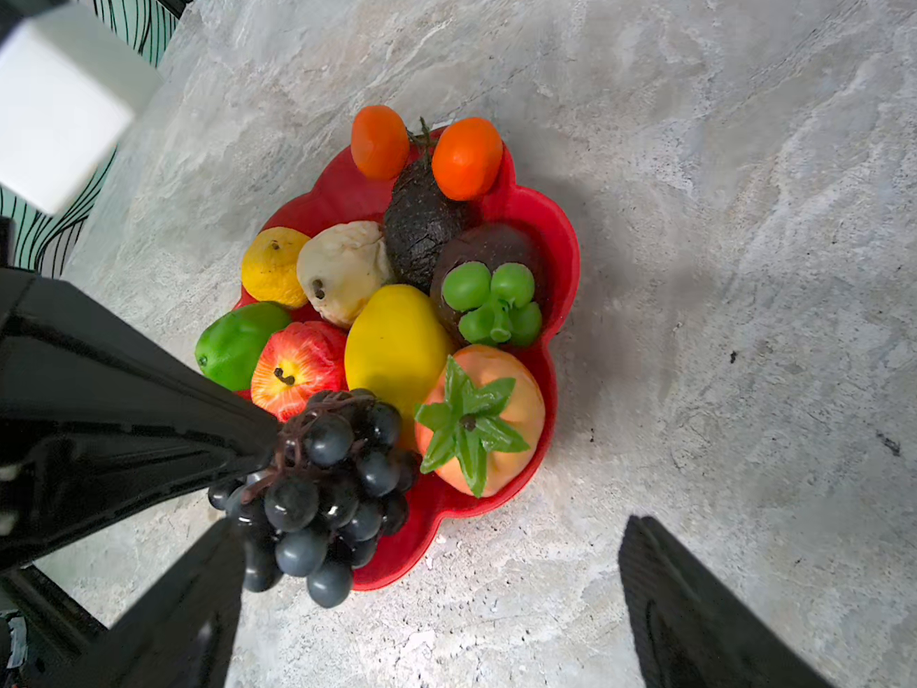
Which side would I find the orange-red leafy fruit at (480,419) on relative to my fingers, left or right?
right
The red scalloped fruit bowl at (557,224) within 6 in of the fingers' ends?
no
depth of the orange-red leafy fruit at (480,419)
In inches, please.
8
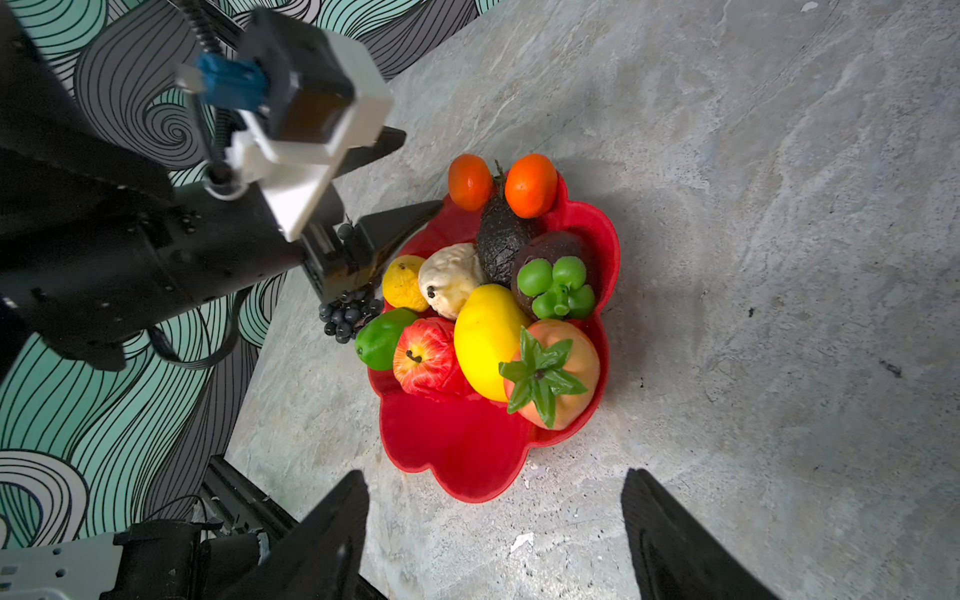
Which side would I find the apple on relative to my fingers, left or right?
left
The small lemon at (402,282) within 5 in of the fingers' ends?
no
depth of the apple
In inches, please.
11
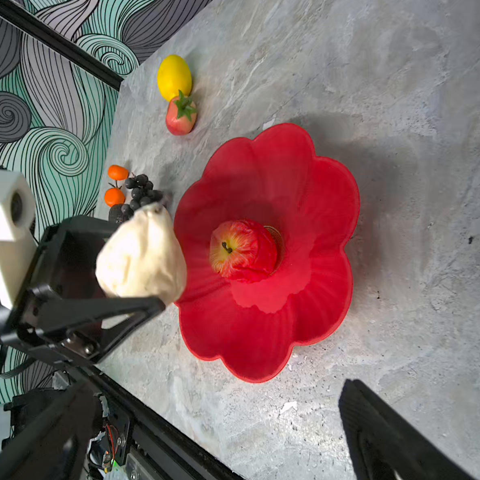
Which side would I find the red apple on relative to my fingers, left or right?
right
depth of the red apple
In inches, please.
11
